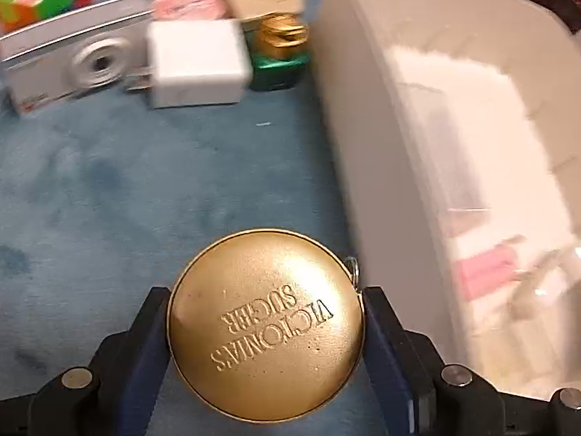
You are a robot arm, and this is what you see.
Pushing the fuzzy blue cloth at pixel (6, 212) from its left side in the image, would it travel toward the edge or the middle of the photo?
the middle
Stitching this image onto the right end of a panorama, would the white plug sit nearer the stitch line than the far edge?
yes
